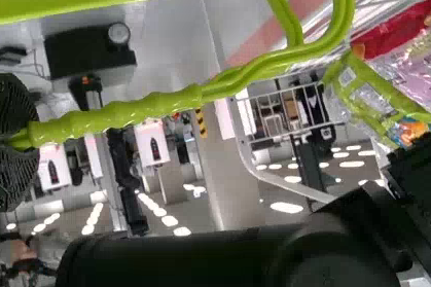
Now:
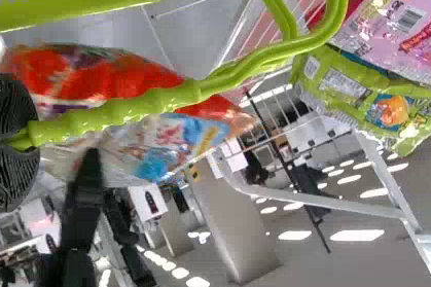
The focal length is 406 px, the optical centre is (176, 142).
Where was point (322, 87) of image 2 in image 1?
[352, 97]
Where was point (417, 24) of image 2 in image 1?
out of view
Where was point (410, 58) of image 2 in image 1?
out of view
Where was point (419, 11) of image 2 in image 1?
out of view
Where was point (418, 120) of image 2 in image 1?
out of view
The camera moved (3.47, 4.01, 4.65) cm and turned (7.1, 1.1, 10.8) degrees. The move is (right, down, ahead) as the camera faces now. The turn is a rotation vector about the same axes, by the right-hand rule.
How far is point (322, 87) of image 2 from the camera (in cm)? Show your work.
Same point in image 1: (352, 97)
Lens distortion: small
With the camera's turn undone = (352, 97) rotated by (-7.1, -1.1, -10.8) degrees = (334, 117)
Disparity in y = 117 - 87 = 30 px
Pixels from centre = 117 - 142 = -25 px
Depth = (focal length × move down - pixels from centre × move ahead) / disparity = (406 × 4.01 - (-25) × 4.65) / 30 = (1628.06 - (-116.25)) / 30 = 1744.31 / 30 = 58.1 cm
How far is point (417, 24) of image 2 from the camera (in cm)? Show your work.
Same point in image 1: out of view, so can't triangulate
Depth ≈ 37.7 cm
